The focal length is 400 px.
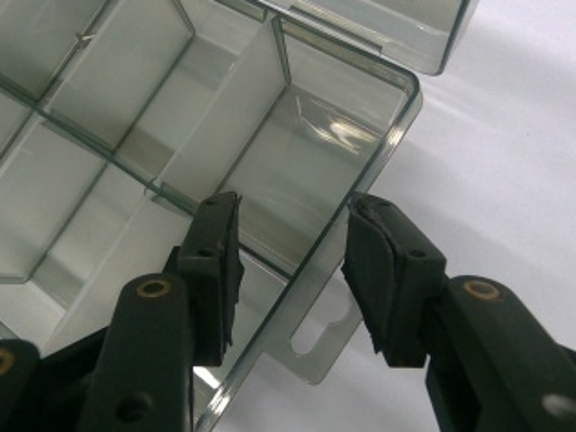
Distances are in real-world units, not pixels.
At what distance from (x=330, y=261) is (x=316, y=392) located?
0.211ft

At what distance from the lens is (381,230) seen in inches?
3.24

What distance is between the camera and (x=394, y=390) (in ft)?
0.44

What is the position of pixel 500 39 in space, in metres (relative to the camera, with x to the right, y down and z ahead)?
(0.079, -0.066, 0.152)

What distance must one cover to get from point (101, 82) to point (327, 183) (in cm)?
8.9

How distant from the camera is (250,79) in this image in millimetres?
128

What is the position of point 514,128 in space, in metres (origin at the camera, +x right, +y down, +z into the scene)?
(0.080, -0.031, 0.145)

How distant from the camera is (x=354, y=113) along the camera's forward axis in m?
0.15

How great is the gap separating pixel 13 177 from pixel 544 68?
189 mm

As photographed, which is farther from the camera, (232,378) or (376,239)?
(232,378)

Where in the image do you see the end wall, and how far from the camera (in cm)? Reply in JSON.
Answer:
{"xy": [332, 245], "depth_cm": 9.3}

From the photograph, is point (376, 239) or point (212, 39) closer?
point (376, 239)

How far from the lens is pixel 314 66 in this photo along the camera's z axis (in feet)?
0.51

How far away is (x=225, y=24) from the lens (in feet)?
0.54

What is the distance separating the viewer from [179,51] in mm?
164

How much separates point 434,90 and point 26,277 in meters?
0.18

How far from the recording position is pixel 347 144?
15.1cm

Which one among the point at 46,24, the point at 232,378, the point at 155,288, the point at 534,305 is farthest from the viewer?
the point at 46,24
